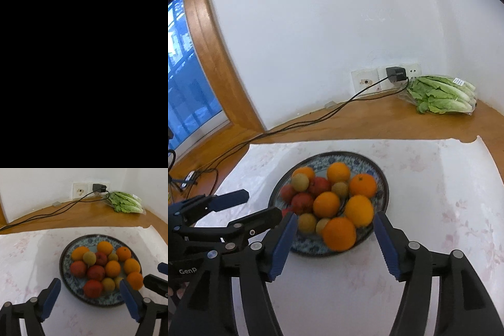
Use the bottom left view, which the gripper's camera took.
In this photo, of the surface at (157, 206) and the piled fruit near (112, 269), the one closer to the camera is the piled fruit near (112, 269).
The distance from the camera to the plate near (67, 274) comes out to 7.2 in.
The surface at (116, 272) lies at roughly 6.9 in from the camera.
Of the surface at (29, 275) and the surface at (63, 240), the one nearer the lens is the surface at (29, 275).
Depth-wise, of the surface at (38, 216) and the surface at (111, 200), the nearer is the surface at (38, 216).
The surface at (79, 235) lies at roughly 11.1 in from the camera.
